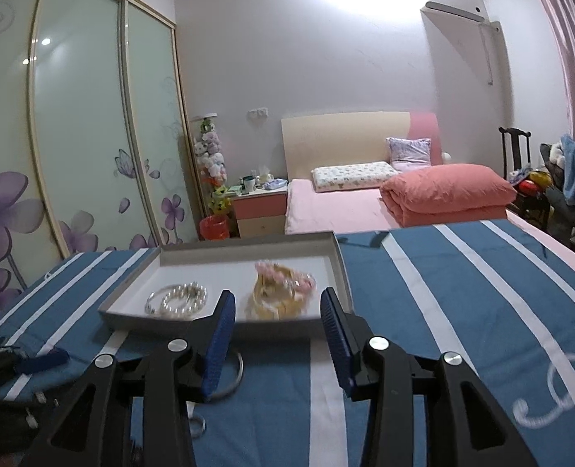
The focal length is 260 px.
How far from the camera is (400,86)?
1.90 m

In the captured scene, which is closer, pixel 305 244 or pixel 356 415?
pixel 356 415

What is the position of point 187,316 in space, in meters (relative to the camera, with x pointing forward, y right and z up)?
(0.301, -0.129, -0.108)

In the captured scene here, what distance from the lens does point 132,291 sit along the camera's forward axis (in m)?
0.35

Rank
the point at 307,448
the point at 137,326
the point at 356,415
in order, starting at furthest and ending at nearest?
the point at 137,326 → the point at 356,415 → the point at 307,448

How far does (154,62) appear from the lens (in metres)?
1.51

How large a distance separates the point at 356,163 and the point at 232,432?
2.22 m

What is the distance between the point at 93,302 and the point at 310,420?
0.40 metres

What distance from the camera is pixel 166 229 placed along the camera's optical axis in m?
1.74

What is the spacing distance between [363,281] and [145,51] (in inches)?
84.82

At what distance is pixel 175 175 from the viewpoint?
1945 millimetres

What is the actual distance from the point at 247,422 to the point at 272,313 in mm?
124

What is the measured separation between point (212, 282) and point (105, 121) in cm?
138.6

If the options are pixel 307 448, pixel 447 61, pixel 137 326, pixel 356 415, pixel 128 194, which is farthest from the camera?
pixel 447 61

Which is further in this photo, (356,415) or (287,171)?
(287,171)

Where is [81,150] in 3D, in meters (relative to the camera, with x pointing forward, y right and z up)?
(0.931, -1.039, 0.418)

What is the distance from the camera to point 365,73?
188.8 centimetres

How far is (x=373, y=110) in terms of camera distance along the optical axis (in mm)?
2013

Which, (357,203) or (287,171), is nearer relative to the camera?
(357,203)

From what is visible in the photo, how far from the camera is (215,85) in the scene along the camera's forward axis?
1996mm

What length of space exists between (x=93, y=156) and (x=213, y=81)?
1417mm

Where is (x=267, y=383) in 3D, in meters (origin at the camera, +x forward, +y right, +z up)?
(0.204, -0.017, -0.137)

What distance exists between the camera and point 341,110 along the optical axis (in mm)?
2038
